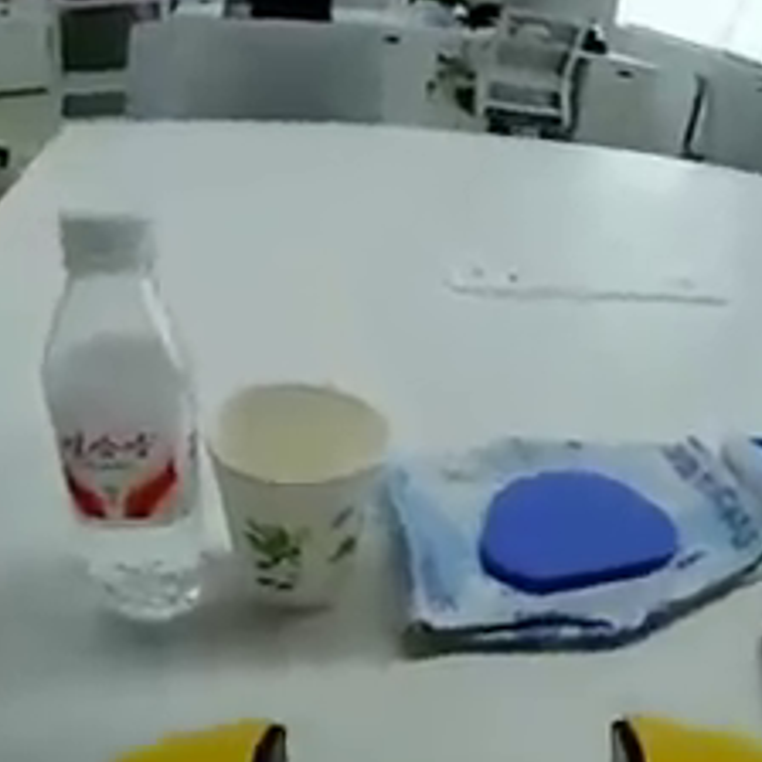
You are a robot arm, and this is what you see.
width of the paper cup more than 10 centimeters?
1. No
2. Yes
1.
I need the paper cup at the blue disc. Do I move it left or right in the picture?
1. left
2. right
2.
